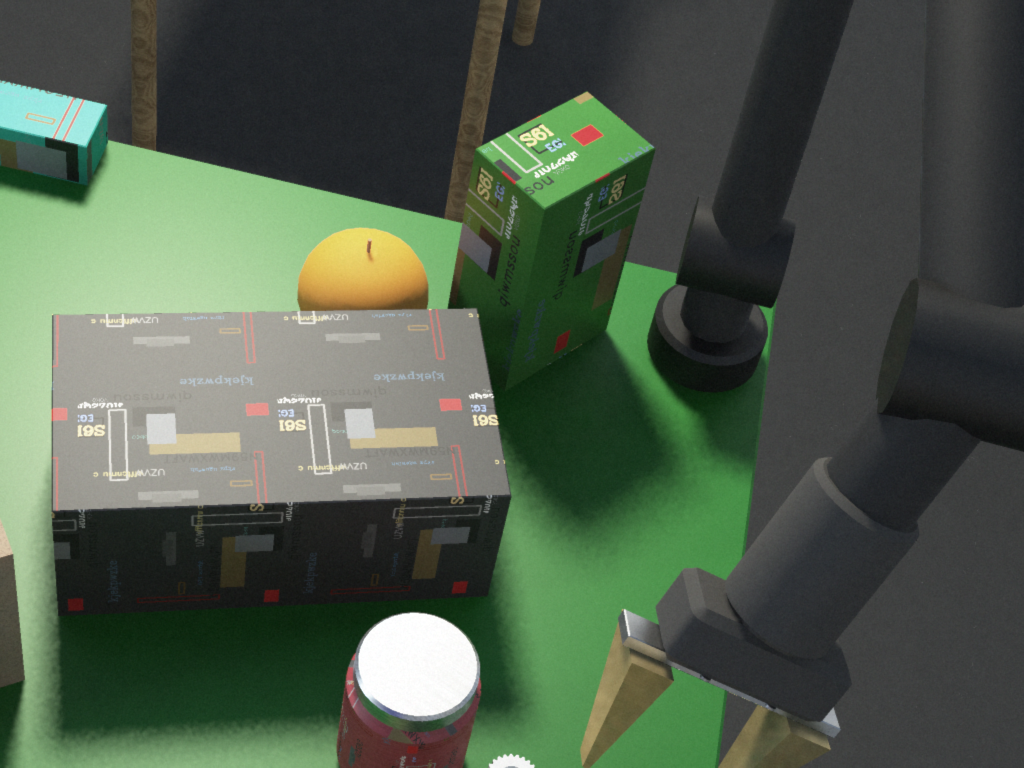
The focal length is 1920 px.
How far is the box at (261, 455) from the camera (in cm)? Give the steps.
Real span ~ 24.3 cm
Edges: (52, 465), (501, 445)
Span in pixels = sqrt((501 - 52)**2 + (465 - 445)**2) = 449 px
Depth = focal length * real span / span in pixels = 1920 * 24.3 / 449 = 103.9 cm
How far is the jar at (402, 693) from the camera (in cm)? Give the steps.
Real span ~ 6.9 cm
Edges: (345, 685), (478, 704)
Span in pixels = sqrt((478 - 345)**2 + (704 - 685)**2) = 134 px
Depth = focal length * real span / span in pixels = 1920 * 6.9 / 134 = 98.9 cm
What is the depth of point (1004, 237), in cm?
76.5
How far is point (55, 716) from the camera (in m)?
1.031
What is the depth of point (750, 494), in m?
1.199
